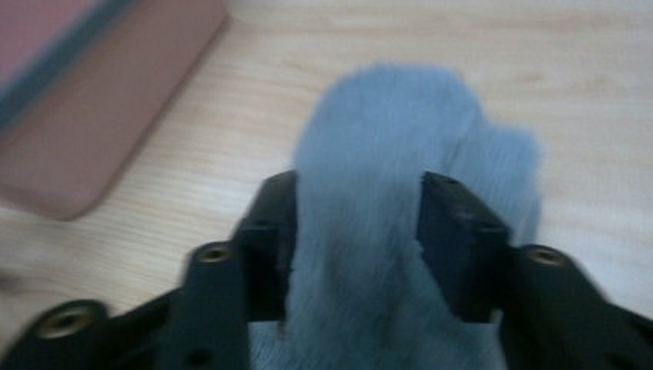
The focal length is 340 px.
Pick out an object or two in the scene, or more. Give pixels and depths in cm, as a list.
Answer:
- mitten [385, 116]: 21.1 cm

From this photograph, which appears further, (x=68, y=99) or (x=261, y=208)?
(x=68, y=99)

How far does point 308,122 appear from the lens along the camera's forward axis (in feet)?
0.752

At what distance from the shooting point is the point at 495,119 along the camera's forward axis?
210mm

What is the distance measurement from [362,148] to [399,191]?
40mm

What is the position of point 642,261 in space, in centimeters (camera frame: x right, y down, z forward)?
(14.6, 3.5, 15.4)

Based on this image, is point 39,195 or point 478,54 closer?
point 39,195

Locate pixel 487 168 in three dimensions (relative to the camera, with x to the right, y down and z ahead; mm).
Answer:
(85, -8, 175)

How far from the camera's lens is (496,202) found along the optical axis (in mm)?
164

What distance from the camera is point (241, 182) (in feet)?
0.723

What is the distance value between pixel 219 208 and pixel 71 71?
115mm

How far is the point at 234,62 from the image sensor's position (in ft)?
0.959

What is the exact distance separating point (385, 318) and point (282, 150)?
13.5cm

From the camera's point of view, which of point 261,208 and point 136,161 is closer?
point 261,208

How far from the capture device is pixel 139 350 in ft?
0.184

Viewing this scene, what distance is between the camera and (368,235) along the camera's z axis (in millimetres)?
161

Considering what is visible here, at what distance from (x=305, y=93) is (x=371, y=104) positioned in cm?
6.0

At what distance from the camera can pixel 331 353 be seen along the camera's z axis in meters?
0.124
